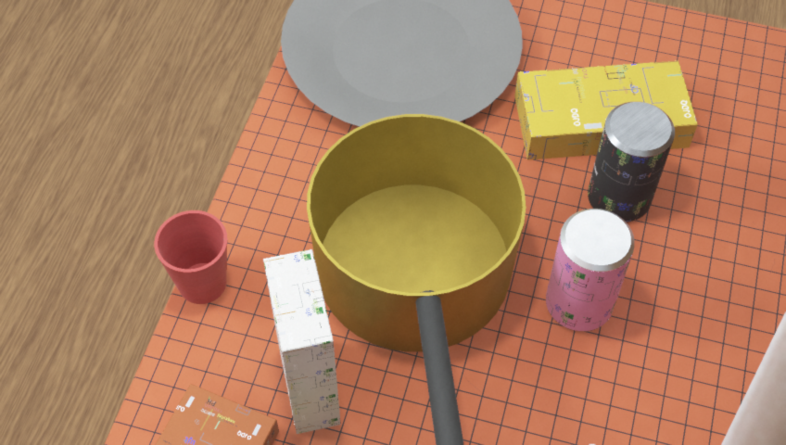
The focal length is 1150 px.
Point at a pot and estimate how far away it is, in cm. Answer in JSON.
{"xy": [416, 238], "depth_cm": 115.5}
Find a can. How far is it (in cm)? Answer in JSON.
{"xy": [589, 269], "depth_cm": 100.4}
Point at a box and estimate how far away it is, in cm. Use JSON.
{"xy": [586, 100], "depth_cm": 120.4}
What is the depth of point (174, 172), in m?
2.110
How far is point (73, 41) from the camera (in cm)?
228.3
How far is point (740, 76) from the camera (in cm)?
127.6
